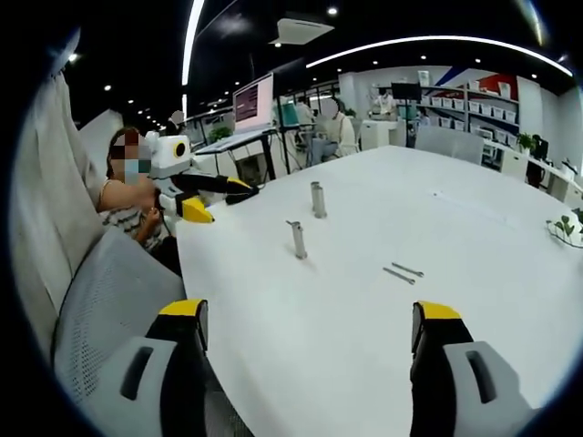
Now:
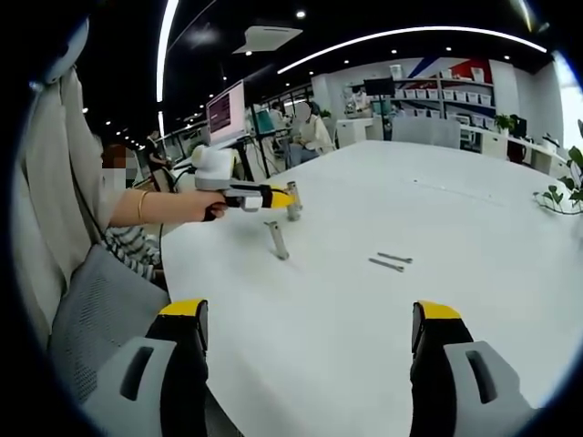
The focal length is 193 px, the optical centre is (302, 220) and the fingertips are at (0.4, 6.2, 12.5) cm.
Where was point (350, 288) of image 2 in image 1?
[362, 294]
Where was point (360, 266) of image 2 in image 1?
[373, 274]
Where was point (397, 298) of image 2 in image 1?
[405, 309]
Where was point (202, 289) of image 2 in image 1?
[219, 279]
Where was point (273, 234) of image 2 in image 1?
[295, 234]
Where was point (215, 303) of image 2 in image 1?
[231, 295]
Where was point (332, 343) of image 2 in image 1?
[340, 346]
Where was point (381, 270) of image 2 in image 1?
[393, 280]
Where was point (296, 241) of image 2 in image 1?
[315, 241]
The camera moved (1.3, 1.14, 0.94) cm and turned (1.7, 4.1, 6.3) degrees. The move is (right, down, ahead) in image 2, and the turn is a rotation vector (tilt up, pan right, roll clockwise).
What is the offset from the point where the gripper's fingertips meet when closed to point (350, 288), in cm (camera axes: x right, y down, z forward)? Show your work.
Match in image 1: (362, 294)
Lens distortion: small
Corrected for the turn = (362, 294) rotated by (-1.7, -4.1, -6.3) degrees = (356, 293)
Shift in x = 356 − 350 = 6 px, too small to triangulate
Depth ≈ 22.3 cm
Right of the camera ≈ 5.9 cm
Down from the camera ≈ 8.3 cm
Offset = (right, down, depth) − fingertips = (5.9, 8.3, 22.3) − (0.4, 6.2, 12.5) = (5.5, 2.1, 9.8) cm
Is that point where the fingertips would close? no
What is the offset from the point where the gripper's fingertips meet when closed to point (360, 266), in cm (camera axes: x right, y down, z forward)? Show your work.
Match in image 1: (373, 274)
Lens distortion: small
Corrected for the turn = (373, 274) rotated by (-1.7, -4.1, -6.3) degrees = (364, 272)
Shift in y = 272 − 266 = 6 px, too small to triangulate
Depth ≈ 25.1 cm
Right of the camera ≈ 7.9 cm
Down from the camera ≈ 6.2 cm
Offset = (right, down, depth) − fingertips = (7.9, 6.2, 25.1) − (0.4, 6.2, 12.5) = (7.5, 0.0, 12.6) cm
Is that point where the fingertips would close? no
